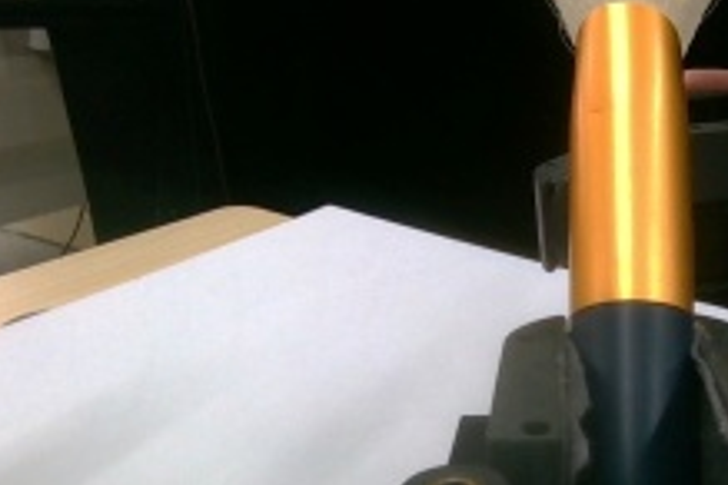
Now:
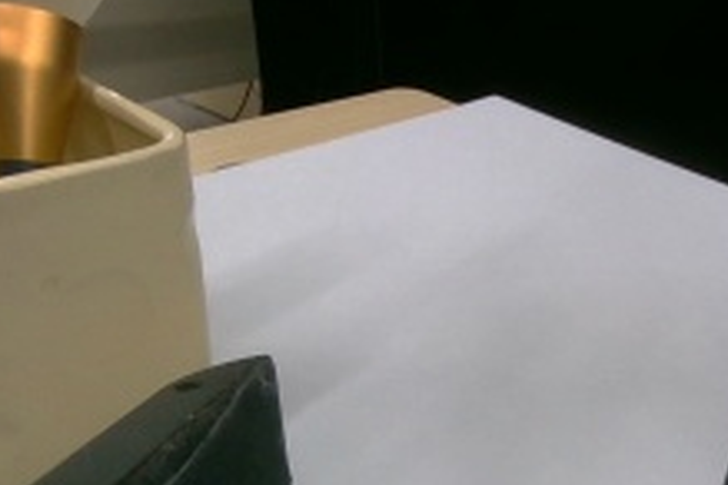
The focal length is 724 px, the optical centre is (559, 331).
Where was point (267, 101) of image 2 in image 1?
[97, 226]
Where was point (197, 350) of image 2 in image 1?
out of view
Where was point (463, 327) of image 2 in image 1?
[297, 469]
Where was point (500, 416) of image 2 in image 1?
out of view
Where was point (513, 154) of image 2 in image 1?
[351, 266]
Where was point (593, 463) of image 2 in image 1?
out of view
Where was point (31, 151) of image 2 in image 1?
out of view
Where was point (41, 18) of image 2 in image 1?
out of view
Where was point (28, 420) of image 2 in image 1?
out of view
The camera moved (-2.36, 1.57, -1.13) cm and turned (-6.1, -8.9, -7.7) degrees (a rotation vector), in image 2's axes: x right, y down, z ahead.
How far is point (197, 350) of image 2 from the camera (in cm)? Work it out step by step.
In image 1: out of view, so can't triangulate
Estimated depth ≈ 25.0 cm
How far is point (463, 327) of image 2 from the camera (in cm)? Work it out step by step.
In image 1: (297, 469)
Lens distortion: small
Without the rotation = (297, 469) rotated by (6.1, 8.9, 7.7) degrees = (410, 359)
Parallax in x = 410 − 463 = -53 px
Pixels from centre = 410 − 559 = -149 px
Depth = (focal length × move right − pixels from centre × move ahead) ÷ parallax = (724 × (-2.36) − (-149) × (-1.13)) ÷ (-53) = (-1708.64 − 168.37) ÷ (-53) = -1877.01 ÷ (-53) = 35.4 cm
